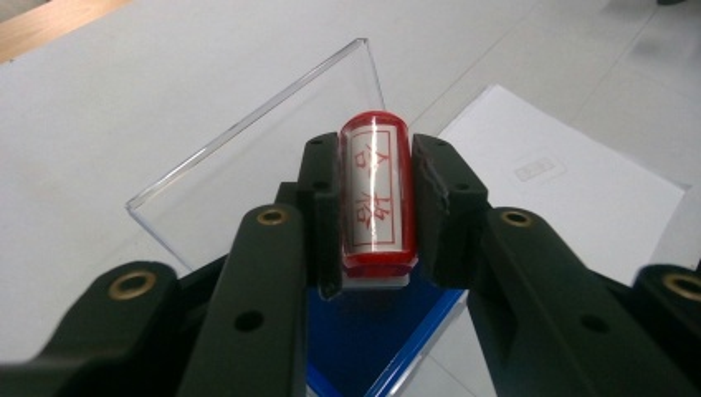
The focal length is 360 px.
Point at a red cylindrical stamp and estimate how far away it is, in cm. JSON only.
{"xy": [377, 235], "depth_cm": 10.2}
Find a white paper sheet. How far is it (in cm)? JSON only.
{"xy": [551, 172], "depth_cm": 25.1}
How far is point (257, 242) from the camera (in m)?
0.071
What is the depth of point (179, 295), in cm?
6.5
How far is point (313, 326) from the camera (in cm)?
18.7
